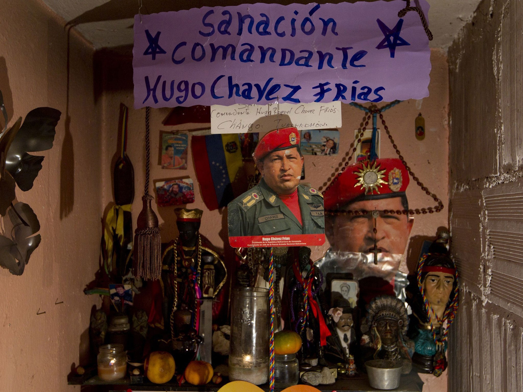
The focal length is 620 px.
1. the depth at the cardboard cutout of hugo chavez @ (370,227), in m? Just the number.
1.60
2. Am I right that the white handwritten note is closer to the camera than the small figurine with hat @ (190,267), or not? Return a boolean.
True
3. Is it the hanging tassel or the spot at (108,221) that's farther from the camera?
spot at (108,221)
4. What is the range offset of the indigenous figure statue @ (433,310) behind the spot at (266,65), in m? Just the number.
0.22
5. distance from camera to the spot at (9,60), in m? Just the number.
1.25
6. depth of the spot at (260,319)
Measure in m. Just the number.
1.38
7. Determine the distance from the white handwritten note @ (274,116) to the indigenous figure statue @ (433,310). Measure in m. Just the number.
0.62
